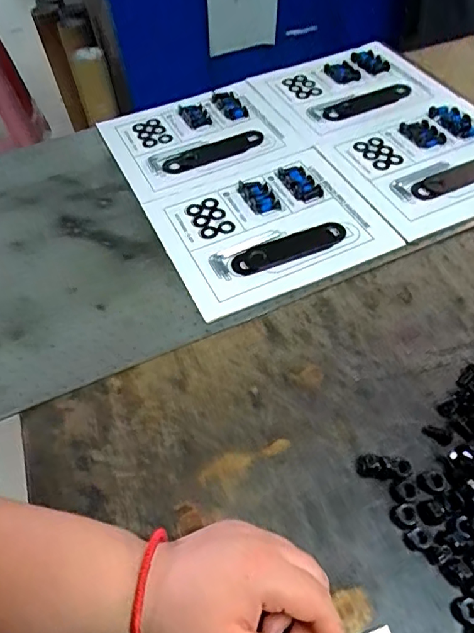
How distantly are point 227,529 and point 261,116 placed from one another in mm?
530

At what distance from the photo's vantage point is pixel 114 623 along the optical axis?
0.967 feet

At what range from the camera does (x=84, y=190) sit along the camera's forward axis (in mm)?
614

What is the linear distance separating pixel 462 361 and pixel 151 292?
298 millimetres

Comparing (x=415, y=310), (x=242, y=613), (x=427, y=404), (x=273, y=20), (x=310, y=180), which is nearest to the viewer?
(x=242, y=613)

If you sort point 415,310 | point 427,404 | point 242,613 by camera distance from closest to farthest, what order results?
1. point 242,613
2. point 427,404
3. point 415,310

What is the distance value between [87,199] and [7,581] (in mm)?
425

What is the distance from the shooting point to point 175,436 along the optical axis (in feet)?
1.36

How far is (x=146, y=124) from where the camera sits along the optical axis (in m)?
0.67

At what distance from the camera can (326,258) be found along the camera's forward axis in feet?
1.70

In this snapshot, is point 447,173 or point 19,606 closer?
point 19,606

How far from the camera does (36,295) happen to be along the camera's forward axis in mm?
503

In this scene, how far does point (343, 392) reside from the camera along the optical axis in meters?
0.43

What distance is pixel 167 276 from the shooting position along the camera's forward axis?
516 mm

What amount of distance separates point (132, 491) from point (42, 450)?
85 millimetres

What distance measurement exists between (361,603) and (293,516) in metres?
0.07

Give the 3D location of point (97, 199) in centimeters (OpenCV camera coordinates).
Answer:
(-16.2, -13.6, 58.6)

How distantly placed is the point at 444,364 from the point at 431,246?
14.3 centimetres

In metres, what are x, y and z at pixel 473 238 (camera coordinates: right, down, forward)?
(0.248, -0.082, 0.530)

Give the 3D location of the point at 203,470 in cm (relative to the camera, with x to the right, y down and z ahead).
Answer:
(-2.6, 12.1, 39.6)

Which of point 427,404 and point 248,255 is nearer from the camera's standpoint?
point 427,404

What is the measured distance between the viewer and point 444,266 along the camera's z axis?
1.671 feet
